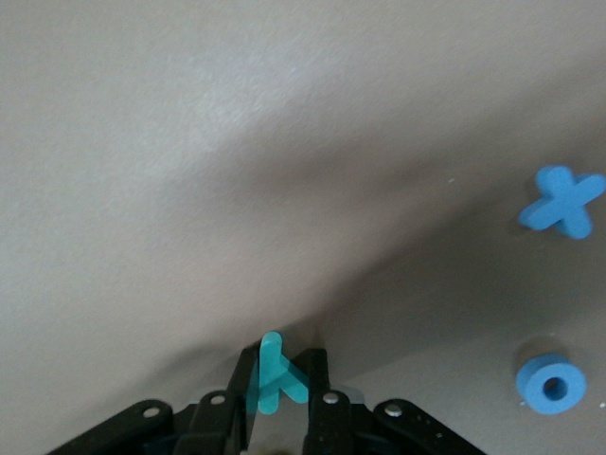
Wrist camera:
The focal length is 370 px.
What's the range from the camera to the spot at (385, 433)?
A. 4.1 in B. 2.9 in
A
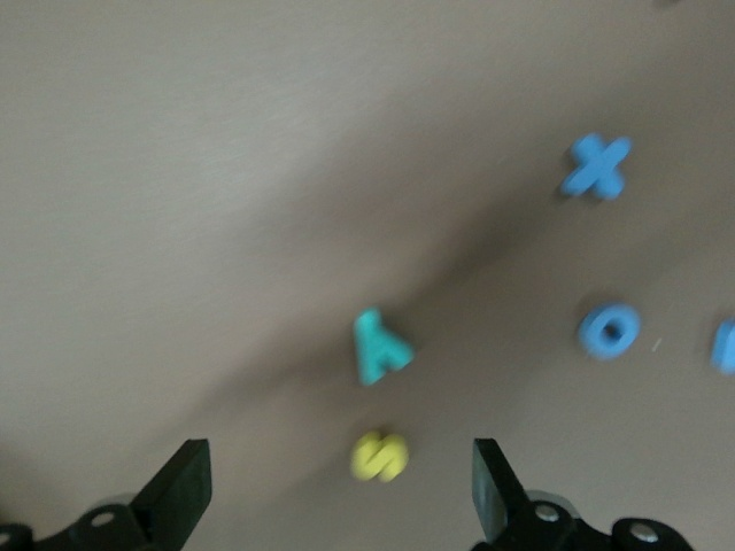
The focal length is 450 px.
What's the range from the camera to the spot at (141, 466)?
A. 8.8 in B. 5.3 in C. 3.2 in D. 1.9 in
A
